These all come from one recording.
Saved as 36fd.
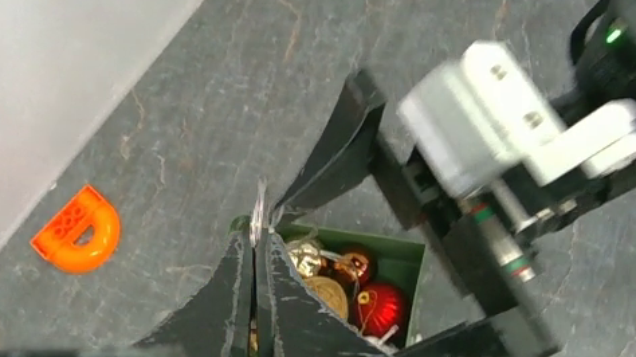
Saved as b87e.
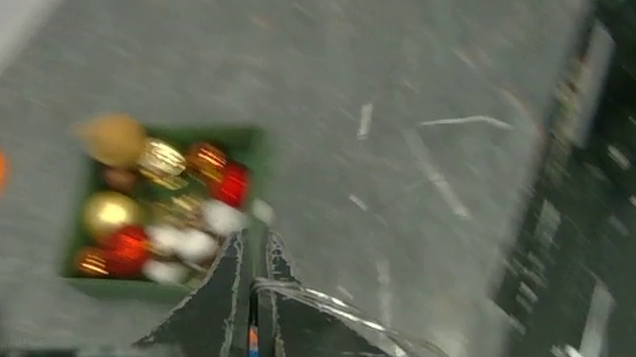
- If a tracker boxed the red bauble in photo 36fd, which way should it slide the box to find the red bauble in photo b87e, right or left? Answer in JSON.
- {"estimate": "left"}
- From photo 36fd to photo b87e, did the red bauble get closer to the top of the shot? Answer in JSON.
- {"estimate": "yes"}
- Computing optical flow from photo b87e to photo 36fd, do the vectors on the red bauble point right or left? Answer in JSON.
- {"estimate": "right"}
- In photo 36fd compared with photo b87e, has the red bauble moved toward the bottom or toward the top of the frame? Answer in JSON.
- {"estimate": "toward the bottom"}
